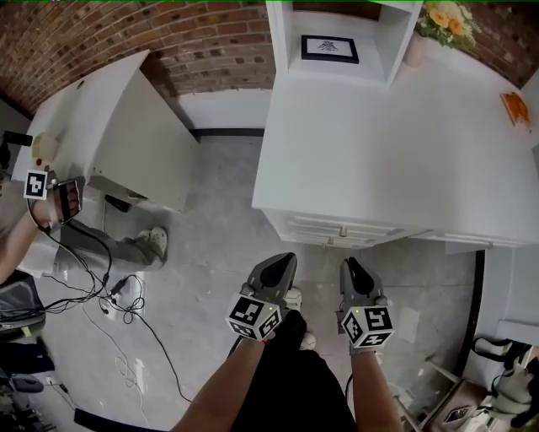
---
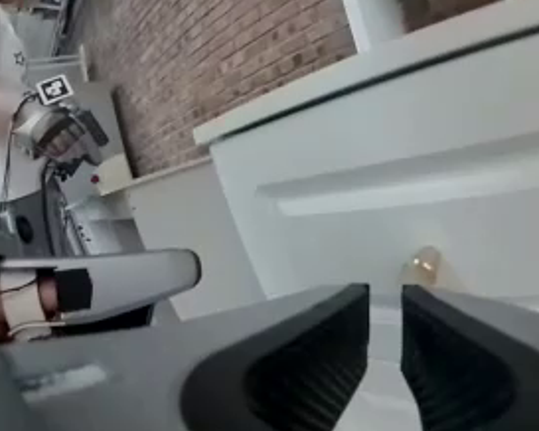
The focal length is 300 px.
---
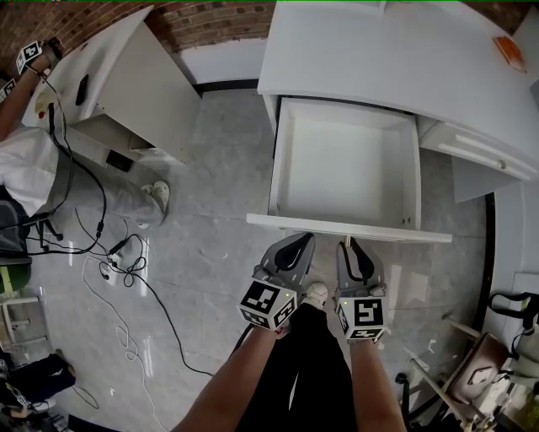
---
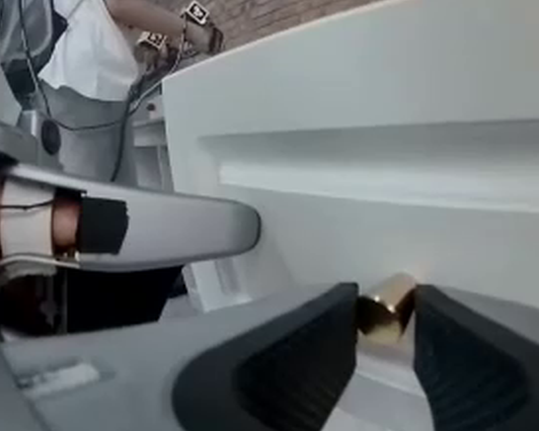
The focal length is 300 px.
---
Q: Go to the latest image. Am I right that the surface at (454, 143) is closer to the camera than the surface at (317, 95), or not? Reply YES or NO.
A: YES
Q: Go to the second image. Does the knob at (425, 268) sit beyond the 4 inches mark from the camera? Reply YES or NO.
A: YES
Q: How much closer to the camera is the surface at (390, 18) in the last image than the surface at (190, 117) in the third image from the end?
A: 57.3 inches
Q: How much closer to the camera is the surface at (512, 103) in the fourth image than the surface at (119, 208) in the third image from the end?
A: 31.3 inches
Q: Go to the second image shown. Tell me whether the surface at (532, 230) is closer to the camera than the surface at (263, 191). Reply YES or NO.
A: YES
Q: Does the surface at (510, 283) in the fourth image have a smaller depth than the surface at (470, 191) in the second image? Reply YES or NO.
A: YES
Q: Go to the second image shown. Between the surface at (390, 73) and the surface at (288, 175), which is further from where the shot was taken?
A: the surface at (288, 175)
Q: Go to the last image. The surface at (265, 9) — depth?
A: 50.7 inches
